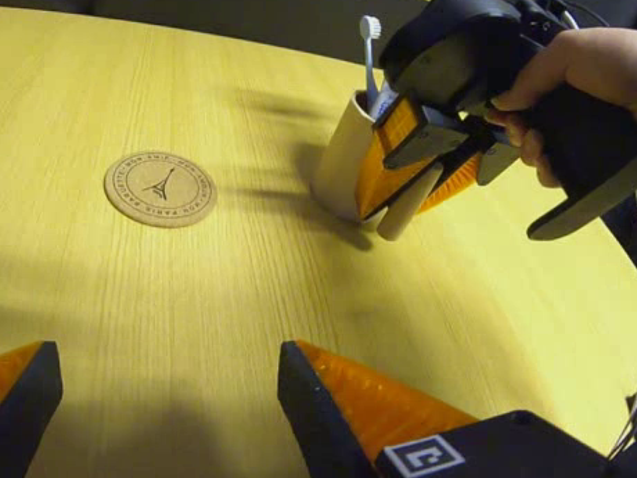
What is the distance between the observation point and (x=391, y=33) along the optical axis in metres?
0.63

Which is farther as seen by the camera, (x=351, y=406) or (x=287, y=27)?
(x=287, y=27)

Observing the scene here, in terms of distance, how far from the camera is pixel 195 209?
1.080 ft

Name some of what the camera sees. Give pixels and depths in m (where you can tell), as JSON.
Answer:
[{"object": "white cup", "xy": [339, 162], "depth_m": 0.376}, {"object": "toothpaste tube", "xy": [382, 101]}, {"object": "round cork coaster", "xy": [159, 187], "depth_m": 0.330}, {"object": "white toothbrush", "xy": [369, 36]}]

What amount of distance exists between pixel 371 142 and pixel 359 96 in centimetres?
5.9

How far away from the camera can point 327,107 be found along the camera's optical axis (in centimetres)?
54.5

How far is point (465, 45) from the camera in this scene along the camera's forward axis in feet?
0.67

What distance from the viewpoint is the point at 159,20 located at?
1.738 ft

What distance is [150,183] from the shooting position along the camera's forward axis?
1.076 feet

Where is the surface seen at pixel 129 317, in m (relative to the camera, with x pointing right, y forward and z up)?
(-0.109, 0.246, -0.057)

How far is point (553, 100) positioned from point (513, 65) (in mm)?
33

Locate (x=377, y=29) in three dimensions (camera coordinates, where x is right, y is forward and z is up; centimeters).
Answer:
(6.7, 36.9, 21.1)

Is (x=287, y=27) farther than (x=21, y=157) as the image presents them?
Yes

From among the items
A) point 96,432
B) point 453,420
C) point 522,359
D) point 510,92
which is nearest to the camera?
point 453,420

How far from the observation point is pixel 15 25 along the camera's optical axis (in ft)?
1.34

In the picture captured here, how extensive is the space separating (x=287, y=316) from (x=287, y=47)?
0.51 m

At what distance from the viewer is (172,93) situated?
1.431ft

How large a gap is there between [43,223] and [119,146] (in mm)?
122
